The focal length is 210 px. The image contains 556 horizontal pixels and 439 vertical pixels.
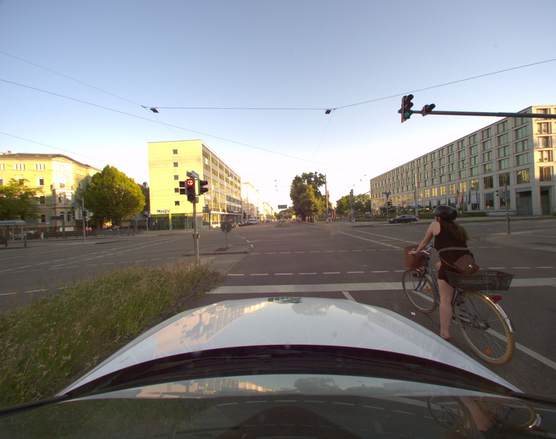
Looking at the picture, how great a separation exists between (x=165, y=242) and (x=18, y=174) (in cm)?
5203

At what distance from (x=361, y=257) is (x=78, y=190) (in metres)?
65.0

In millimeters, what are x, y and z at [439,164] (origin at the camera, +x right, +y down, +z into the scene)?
(53431, -17940, 70364)

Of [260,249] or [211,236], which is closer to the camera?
[260,249]

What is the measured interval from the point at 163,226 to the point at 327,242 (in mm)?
47201

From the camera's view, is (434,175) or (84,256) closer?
(84,256)

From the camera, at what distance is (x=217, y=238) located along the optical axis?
62.8ft

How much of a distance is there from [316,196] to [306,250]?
51.5 metres

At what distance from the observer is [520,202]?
1865 inches

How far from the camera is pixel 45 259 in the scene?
12.2 meters

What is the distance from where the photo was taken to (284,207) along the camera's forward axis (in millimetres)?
46347

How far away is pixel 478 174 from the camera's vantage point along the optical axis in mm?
56408

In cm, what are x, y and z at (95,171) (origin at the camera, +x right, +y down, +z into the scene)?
(-4764, -1185, 5319)

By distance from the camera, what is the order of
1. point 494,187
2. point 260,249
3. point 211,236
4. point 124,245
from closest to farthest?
point 260,249, point 124,245, point 211,236, point 494,187

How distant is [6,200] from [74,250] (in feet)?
130

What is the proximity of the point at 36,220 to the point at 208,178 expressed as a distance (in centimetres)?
3582

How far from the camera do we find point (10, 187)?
37.5m

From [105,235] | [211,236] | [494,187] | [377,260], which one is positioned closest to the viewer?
[377,260]

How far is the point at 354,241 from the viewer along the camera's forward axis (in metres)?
13.3

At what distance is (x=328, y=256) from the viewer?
8501 mm

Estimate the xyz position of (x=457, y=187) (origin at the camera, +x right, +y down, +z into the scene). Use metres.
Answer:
(53.66, -9.34, 63.52)

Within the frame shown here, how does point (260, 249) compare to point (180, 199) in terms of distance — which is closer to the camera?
point (260, 249)

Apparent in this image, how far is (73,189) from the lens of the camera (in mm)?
46611
